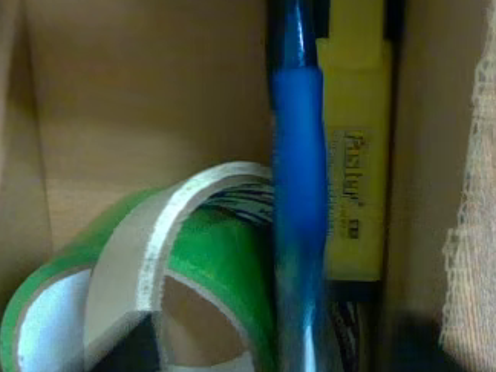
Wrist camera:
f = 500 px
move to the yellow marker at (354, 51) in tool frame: 1 inch right, 1 inch up, 3 inches forward
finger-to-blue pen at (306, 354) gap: 2 inches
